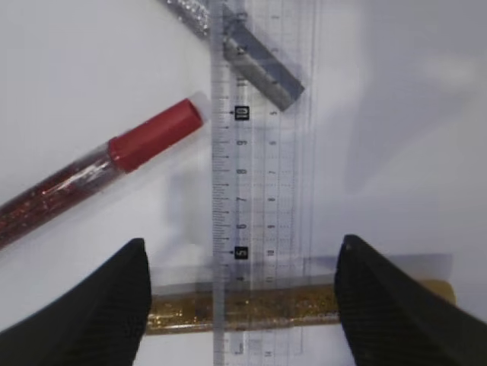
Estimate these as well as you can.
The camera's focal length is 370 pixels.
tip-to-gold glitter glue located at (304, 305) offset: 0.024 metres to the right / 0.033 metres down / 0.008 metres forward
